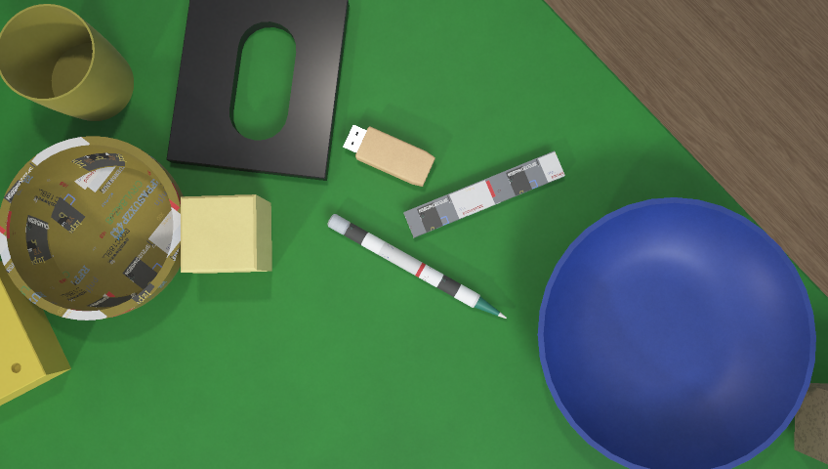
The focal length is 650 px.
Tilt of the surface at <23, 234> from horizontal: 79°
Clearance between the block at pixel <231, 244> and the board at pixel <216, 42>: 0.7 inches
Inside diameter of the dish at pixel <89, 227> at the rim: 3.5 inches
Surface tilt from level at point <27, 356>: 0°
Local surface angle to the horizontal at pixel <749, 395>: 42°
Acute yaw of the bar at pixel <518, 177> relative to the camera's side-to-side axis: 22°
